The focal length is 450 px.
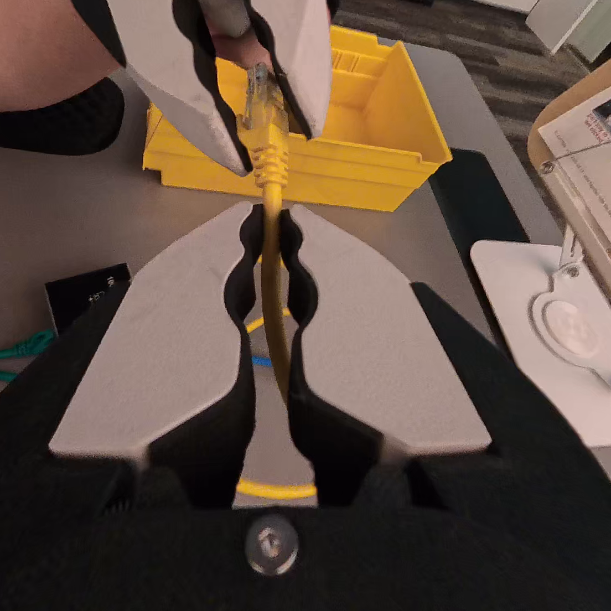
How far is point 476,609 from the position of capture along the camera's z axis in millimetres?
52

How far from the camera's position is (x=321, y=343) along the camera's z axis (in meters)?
0.084

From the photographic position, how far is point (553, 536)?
6.2 centimetres

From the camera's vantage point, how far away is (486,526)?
0.062m

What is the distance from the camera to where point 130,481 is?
0.065 m

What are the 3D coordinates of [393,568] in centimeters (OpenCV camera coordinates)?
(0.9, 2.7, 5.4)

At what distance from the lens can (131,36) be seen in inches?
5.24

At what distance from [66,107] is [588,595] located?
51.3 cm

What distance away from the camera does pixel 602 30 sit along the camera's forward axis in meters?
2.872

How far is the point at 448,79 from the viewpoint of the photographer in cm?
72.1

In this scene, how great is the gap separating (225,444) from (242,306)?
34 mm

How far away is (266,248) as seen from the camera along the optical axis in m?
0.131

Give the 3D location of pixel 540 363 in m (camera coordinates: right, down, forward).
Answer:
(0.232, 0.051, 0.478)

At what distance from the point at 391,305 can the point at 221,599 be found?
5.7 cm

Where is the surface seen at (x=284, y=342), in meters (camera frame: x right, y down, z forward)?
(-0.007, 0.010, 0.146)
